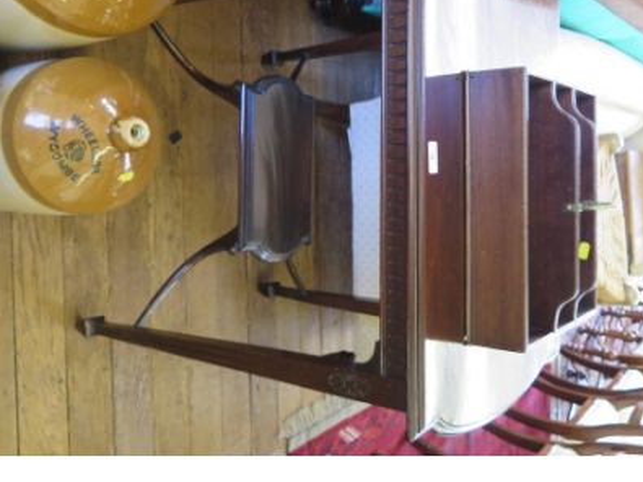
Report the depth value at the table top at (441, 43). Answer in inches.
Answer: Approximately 53.3 in
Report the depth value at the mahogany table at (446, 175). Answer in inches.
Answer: Approximately 53.3 in
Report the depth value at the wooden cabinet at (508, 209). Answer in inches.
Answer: Approximately 53.2 in
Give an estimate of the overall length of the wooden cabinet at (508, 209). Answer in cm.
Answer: Approximately 43.7 cm
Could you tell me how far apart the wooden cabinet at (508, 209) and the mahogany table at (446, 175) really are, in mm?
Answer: Approximately 109 mm
